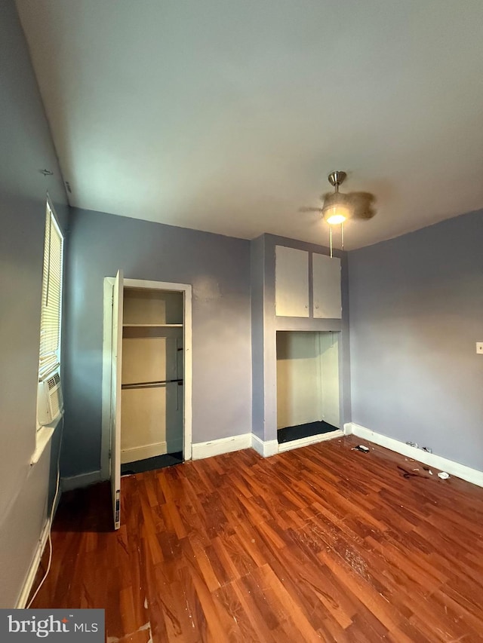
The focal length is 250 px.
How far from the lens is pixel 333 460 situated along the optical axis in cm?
277

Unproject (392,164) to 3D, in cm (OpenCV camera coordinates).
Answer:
(104, -108, 172)

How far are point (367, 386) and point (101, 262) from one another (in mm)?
3500

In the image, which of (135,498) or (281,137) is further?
(135,498)

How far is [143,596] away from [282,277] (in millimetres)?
2840

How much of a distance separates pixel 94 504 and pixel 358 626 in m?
1.97

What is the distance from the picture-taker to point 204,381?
9.38 ft

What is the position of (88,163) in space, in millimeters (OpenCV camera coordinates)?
(-1074, -1109, 1756)

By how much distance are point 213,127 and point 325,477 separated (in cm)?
299

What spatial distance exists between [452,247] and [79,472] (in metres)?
4.23

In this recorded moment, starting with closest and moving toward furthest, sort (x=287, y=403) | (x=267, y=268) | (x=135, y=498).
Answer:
(x=135, y=498), (x=267, y=268), (x=287, y=403)

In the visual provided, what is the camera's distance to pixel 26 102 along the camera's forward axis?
108cm

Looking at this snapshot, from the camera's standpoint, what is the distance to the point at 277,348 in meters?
3.76

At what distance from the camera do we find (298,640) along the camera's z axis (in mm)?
1145

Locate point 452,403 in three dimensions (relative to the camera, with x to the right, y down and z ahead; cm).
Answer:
(214, 83, 254)

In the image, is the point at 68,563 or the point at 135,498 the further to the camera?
the point at 135,498

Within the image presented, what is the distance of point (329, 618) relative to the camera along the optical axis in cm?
123

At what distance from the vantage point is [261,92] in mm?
1222

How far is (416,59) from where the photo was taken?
1065 millimetres

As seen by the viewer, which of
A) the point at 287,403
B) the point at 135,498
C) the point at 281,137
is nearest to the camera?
the point at 281,137

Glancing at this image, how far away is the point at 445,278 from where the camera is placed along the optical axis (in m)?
2.59

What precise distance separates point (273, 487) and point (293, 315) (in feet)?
6.03

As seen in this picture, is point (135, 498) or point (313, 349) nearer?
point (135, 498)
